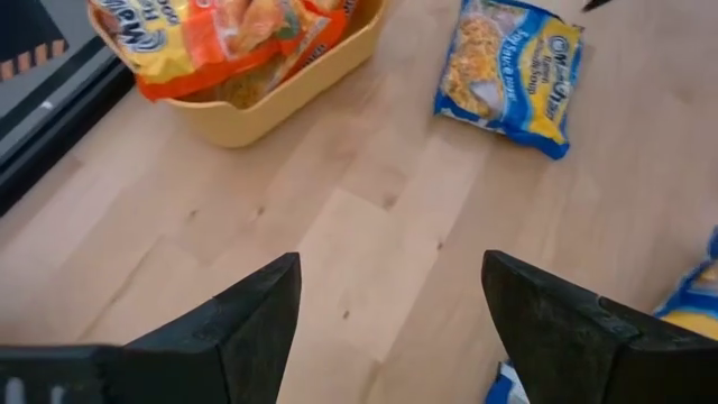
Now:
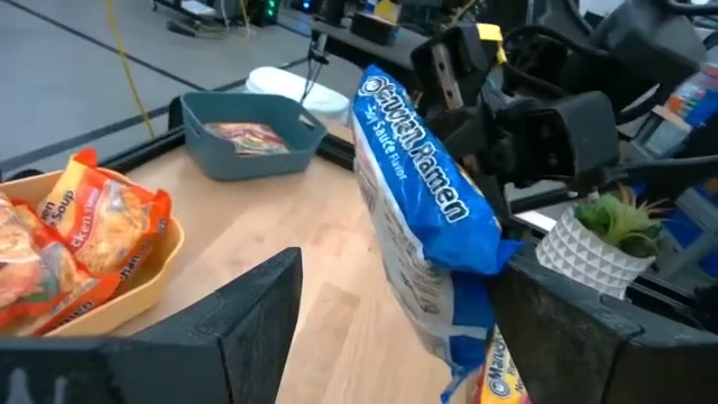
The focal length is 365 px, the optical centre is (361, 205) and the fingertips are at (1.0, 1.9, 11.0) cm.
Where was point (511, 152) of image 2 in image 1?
out of view
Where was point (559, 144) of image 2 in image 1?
out of view
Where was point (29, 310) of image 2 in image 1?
[282, 47]
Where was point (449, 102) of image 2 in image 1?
out of view
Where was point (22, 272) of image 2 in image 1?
[268, 5]
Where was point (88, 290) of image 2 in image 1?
[321, 29]
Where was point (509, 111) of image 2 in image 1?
out of view
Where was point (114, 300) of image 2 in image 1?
[341, 44]
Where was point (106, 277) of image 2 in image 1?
[333, 16]
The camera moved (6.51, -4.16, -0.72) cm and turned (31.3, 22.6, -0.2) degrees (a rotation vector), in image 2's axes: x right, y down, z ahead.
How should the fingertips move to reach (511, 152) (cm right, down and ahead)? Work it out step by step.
Same point in image 1: out of view, so can't triangulate
Depth by eye ≈ 24.8 cm
Right of the camera = (x - centre x) × depth / focal length = (511 - 361) × 24.8 / 365 = 10.2 cm
Down from the camera = (y - centre y) × depth / focal length = (152 - 205) × 24.8 / 365 = -3.6 cm
From the fingertips = (right, down, depth) - fingertips = (10.2, -3.6, 24.8) - (1.0, 1.9, 11.0) = (9.2, -5.5, 13.8) cm
Between the fingers? no
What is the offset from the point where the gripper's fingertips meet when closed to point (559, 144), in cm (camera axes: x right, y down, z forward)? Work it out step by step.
Same point in image 1: out of view, so can't triangulate
Depth by eye ≈ 22.0 cm
Right of the camera = (x - centre x) × depth / focal length = (559 - 361) × 22.0 / 365 = 11.9 cm
Down from the camera = (y - centre y) × depth / focal length = (144 - 205) × 22.0 / 365 = -3.7 cm
From the fingertips = (right, down, depth) - fingertips = (11.9, -3.7, 22.0) - (1.0, 1.9, 11.0) = (10.9, -5.6, 11.0) cm
Between the fingers? no
